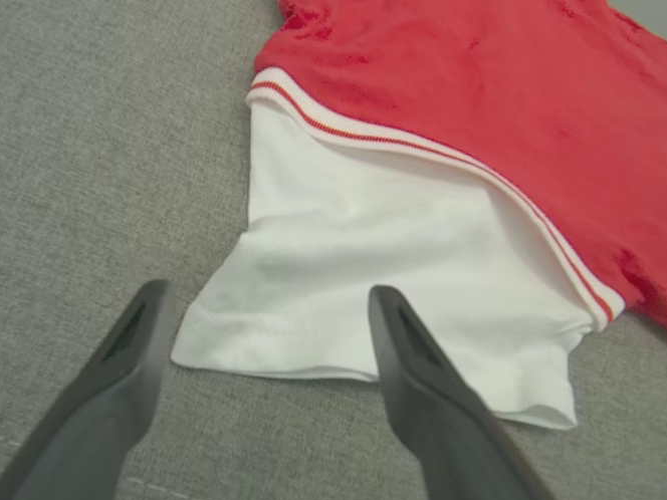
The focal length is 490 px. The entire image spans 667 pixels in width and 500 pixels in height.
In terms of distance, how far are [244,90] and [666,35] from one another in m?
0.814

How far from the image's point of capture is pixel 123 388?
7.0 cm

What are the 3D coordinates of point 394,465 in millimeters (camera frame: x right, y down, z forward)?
(17, 62, 142)

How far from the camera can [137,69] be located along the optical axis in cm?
16.5

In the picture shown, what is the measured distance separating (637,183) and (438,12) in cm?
12.1

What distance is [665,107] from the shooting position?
0.307 m

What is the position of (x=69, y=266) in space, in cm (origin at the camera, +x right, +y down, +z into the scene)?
(-7.4, 0.4, 12.8)

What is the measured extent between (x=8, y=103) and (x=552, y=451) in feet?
0.671

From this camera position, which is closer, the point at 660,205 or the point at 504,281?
the point at 504,281

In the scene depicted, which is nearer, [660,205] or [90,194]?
[90,194]

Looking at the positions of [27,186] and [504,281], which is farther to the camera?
[504,281]

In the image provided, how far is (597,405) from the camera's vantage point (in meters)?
0.179

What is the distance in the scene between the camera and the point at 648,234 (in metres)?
0.226

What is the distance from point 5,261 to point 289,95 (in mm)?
107

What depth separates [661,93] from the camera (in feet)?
1.034

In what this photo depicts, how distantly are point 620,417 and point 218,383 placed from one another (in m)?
0.141

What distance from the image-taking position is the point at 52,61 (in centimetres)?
15.3

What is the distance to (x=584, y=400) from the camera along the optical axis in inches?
6.98

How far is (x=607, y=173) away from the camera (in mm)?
237

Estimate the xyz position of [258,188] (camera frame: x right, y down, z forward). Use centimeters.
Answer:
(-2.4, -2.0, 15.9)

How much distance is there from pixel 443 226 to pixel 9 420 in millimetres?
139

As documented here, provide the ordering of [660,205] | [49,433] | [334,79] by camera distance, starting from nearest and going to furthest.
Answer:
[49,433], [334,79], [660,205]

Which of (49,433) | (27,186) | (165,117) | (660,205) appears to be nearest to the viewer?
(49,433)
